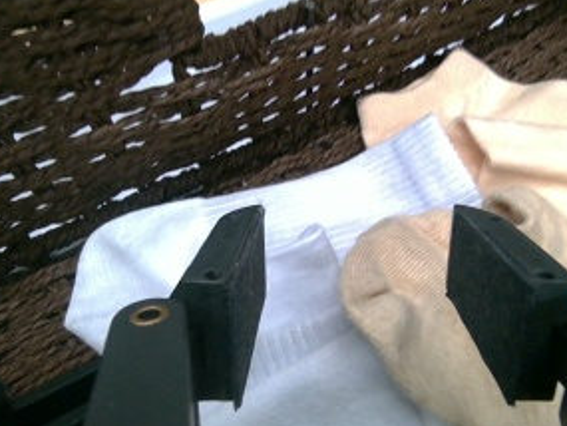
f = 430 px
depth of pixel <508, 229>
I'd estimate 3.4 inches.
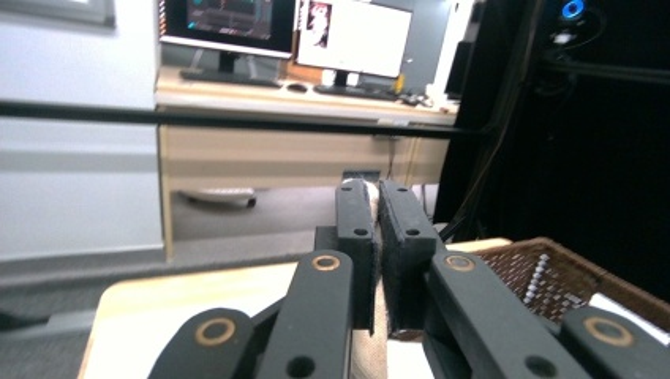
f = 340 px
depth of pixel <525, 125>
I'd estimate 62.1 inches.
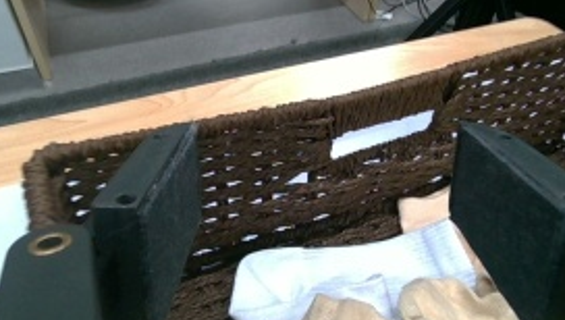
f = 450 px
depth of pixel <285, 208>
I'd estimate 11.0 inches.
